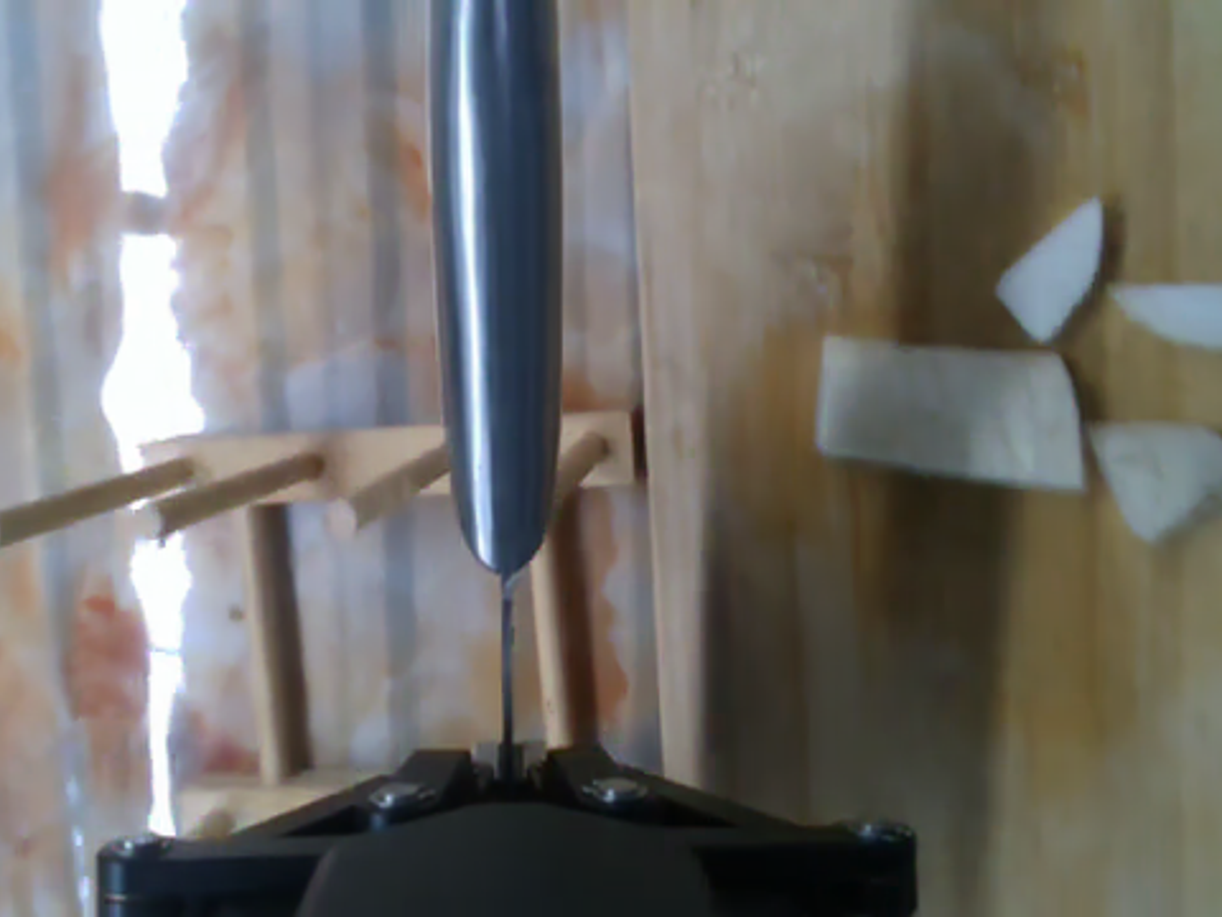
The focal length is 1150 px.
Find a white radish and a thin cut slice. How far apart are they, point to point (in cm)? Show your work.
White radish: pixel (1045, 284), depth ≈ 29.7 cm
Thin cut slice: pixel (948, 411), depth ≈ 29.5 cm
Gap across the image ≈ 4.1 cm
Depth gap = 29.7 - 29.5 = 0.2 cm
Distance = sqrt(gap across the image^2 + depth gap^2) = sqrt(4.1^2 + 0.2^2) = 4.1 cm
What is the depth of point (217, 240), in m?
0.365
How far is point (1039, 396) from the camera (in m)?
0.289
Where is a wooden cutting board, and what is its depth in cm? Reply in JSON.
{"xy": [1022, 683], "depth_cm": 31.4}
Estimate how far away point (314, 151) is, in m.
0.355
